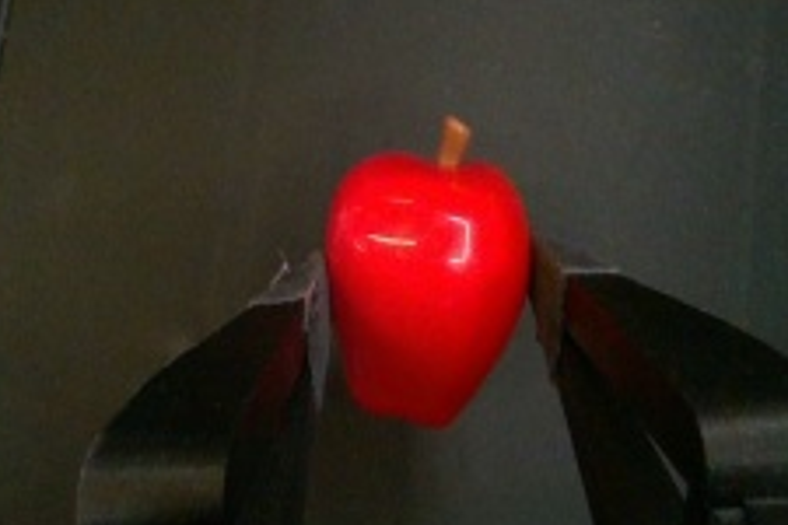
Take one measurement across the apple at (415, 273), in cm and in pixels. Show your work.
Actual size ≈ 4.6 cm
Opposite edges: (330, 273), (527, 273)
Size in the image = 527 - 330 = 197 px
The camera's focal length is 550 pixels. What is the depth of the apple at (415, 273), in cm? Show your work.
Distance = focal length × actual size / size in the image = 550 × 4.6 / 197 = 12.8 cm
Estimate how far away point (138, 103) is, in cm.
26.1
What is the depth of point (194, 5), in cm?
26.8
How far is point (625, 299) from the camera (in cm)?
10.5
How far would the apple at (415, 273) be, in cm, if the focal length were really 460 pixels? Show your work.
Distance = focal length × actual size / size in the image = 460 × 4.6 / 197 = 10.7 cm
